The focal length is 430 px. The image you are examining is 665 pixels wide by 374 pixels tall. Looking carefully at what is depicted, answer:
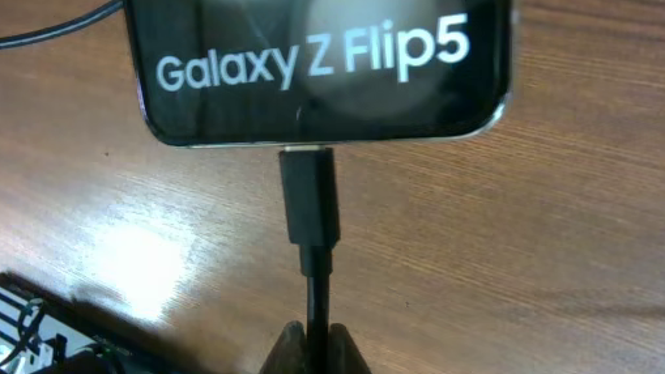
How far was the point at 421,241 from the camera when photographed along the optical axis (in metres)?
0.297

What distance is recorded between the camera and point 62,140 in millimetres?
423

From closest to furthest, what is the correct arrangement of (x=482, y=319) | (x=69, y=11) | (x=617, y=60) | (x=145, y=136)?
(x=617, y=60)
(x=482, y=319)
(x=145, y=136)
(x=69, y=11)

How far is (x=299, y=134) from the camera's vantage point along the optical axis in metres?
0.072

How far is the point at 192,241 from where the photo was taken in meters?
0.367

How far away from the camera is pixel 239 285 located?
351 mm

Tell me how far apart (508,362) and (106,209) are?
36.8 centimetres

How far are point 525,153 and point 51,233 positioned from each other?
1.481 feet

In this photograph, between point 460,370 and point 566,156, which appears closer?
point 566,156

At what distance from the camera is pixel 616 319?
256mm

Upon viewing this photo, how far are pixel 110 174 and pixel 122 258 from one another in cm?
8.1

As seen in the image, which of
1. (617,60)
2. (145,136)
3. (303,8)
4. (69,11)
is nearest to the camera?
(303,8)

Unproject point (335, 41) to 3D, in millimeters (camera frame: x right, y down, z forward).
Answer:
(0, -23, 66)

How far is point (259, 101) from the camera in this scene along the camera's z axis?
7.1 cm

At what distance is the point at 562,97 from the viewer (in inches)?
10.37

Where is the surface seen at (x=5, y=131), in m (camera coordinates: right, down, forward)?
(-0.361, -0.061, 0.455)

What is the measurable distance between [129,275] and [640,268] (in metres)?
0.400

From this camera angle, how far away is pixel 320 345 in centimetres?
8.7

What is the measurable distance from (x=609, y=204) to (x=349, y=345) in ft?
0.788

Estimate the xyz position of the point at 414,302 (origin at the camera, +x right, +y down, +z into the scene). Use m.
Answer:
(0.058, 0.081, 0.299)

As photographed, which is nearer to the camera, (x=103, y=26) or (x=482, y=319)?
(x=482, y=319)
